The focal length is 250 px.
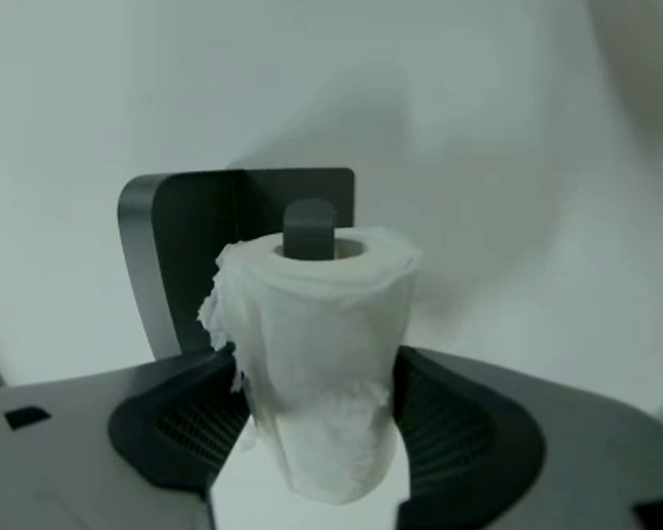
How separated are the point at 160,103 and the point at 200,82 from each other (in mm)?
44

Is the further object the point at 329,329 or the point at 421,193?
the point at 421,193

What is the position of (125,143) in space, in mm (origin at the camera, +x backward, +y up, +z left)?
(-173, 107, 194)

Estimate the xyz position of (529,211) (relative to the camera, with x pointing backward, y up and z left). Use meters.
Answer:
(-0.177, 0.038, -0.165)

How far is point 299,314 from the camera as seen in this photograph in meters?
0.07

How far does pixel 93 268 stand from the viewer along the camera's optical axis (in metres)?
0.23

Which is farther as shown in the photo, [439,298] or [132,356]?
[132,356]

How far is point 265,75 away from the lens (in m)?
0.15

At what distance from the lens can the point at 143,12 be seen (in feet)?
0.40

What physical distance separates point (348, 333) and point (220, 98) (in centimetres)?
19.4

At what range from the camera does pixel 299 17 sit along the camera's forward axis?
13.1 cm

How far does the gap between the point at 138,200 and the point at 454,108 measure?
20.8cm

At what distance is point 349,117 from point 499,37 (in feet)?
0.46

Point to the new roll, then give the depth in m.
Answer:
(321, 321), 0.070 m

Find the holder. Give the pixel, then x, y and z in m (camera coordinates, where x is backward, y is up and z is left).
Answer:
[171, 236], at (-0.109, 0.012, 0.078)

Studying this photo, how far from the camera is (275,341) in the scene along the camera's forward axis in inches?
2.87

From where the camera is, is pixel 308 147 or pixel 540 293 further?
pixel 540 293

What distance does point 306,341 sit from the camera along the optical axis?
0.236 ft

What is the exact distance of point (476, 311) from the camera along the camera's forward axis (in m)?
0.21
